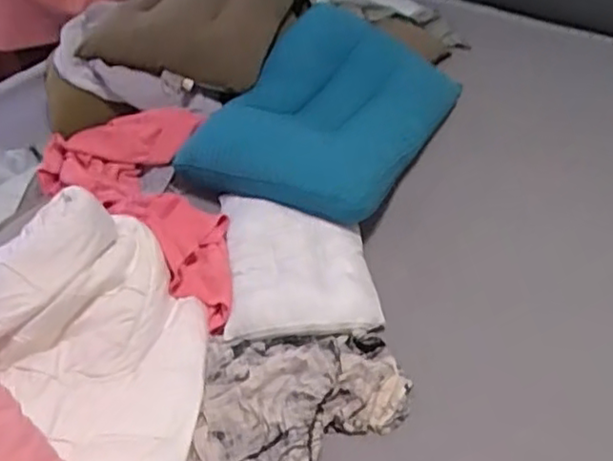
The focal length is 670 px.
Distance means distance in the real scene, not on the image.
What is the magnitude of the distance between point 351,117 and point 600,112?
63.9cm

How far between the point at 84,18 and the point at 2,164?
0.373 metres

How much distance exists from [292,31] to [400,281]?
0.637 m

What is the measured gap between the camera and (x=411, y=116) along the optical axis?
146.9 centimetres

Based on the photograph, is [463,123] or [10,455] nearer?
[10,455]

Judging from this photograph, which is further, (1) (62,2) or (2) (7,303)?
(1) (62,2)

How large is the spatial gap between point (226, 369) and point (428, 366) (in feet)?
1.036

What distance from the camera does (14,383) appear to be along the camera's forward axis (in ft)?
3.194

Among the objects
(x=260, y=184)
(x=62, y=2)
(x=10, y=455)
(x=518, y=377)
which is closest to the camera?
(x=10, y=455)

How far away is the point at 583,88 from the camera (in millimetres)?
1647

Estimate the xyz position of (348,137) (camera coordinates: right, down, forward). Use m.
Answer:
(0.085, -0.188, 1.360)

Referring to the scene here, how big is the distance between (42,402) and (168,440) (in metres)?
0.186

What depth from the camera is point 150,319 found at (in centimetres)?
107.1

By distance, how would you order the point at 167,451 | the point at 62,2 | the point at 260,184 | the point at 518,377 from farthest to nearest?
the point at 62,2
the point at 260,184
the point at 518,377
the point at 167,451

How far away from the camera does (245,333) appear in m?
1.108

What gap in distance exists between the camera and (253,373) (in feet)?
3.457

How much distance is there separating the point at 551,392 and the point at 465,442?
6.53 inches

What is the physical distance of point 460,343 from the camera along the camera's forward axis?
1.077 m

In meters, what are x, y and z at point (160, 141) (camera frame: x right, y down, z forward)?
(-0.293, -0.178, 1.357)

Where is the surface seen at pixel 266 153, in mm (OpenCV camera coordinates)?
(-77, -150, 1307)

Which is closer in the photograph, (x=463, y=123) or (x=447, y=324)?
(x=447, y=324)

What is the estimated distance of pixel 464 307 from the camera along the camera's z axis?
1.123 meters

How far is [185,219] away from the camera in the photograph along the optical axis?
1.227 meters
